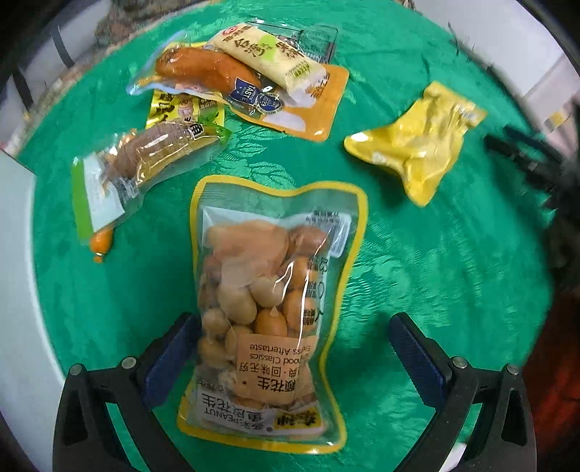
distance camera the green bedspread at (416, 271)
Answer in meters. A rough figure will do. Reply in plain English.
Estimated at 0.13 m.
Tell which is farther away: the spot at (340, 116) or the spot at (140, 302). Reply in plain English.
That's the spot at (340, 116).
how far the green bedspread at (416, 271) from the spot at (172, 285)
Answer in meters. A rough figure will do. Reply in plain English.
It's about 0.15 m.
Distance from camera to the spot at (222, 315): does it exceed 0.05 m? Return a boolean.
True
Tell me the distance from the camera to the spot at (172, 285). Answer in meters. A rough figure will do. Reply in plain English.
Somewhere near 0.12 m.
